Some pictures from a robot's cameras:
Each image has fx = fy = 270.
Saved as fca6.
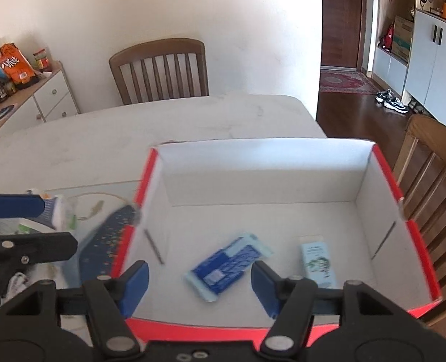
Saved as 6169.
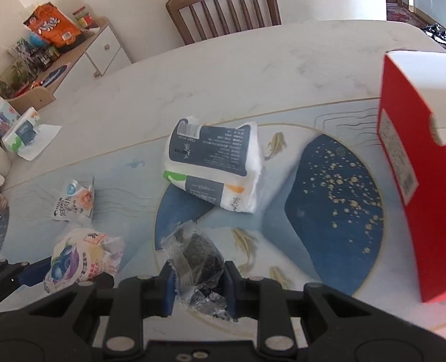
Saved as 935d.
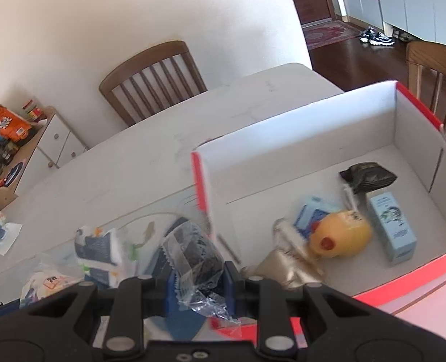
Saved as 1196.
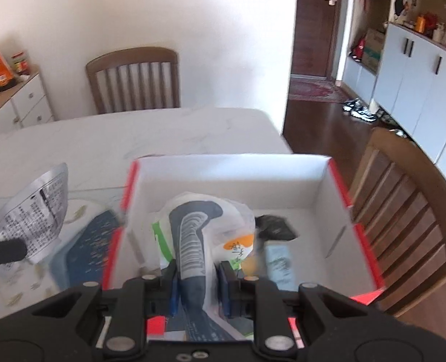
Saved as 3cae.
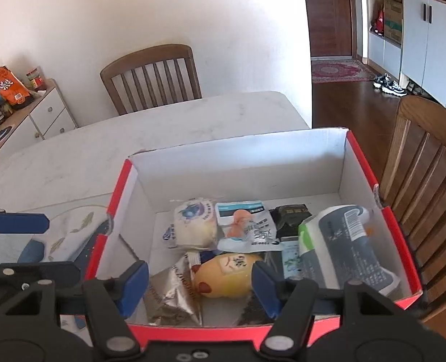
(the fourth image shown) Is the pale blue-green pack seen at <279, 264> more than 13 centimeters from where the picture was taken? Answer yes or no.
yes
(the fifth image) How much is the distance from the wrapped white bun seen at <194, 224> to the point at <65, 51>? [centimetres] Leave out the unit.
125.4
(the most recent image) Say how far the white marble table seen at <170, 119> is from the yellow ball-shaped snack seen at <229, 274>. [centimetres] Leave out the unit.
44.0
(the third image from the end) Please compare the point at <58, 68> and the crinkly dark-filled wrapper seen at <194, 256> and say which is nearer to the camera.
crinkly dark-filled wrapper seen at <194, 256>
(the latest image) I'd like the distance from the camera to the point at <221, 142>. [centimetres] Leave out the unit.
31.3
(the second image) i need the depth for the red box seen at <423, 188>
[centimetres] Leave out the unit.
17.6
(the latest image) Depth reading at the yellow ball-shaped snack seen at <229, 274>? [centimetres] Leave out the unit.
23.8
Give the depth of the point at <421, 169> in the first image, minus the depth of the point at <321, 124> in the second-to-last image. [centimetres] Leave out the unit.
-155.8
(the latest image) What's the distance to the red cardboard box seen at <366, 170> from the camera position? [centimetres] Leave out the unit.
24.4
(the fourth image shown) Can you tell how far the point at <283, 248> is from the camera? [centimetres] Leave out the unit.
33.9
